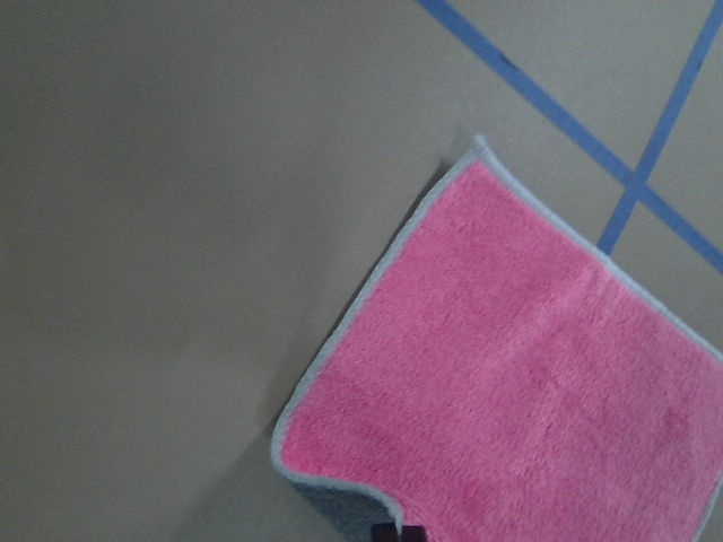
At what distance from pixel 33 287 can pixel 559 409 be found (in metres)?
0.240

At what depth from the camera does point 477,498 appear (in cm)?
24.8

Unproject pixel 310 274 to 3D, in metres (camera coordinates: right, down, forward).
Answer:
(-0.022, 0.001, 0.226)

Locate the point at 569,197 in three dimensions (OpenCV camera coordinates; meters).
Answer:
(0.106, -0.039, 0.268)

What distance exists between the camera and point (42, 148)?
0.193m

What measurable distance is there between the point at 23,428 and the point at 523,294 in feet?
0.721

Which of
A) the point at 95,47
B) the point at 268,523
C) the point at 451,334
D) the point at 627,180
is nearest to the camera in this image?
the point at 95,47

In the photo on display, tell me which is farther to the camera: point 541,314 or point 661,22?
point 661,22

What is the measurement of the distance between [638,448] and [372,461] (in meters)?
0.152

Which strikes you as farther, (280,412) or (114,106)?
(280,412)

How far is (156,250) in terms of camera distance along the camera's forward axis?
8.12 inches

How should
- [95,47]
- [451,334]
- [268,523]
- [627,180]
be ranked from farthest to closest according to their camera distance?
[627,180] → [451,334] → [268,523] → [95,47]

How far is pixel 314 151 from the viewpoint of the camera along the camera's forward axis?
22.6 centimetres

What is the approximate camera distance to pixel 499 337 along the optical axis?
0.253 meters

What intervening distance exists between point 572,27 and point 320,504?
0.262 meters

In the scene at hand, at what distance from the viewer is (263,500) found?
22.0cm

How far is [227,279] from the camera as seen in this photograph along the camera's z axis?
215mm

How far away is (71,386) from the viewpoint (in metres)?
0.197

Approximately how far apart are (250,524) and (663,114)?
0.295 m

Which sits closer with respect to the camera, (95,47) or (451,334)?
(95,47)

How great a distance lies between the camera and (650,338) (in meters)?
0.283

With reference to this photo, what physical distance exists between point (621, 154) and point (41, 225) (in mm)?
274

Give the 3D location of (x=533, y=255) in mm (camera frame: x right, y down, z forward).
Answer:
(86, -9, 261)
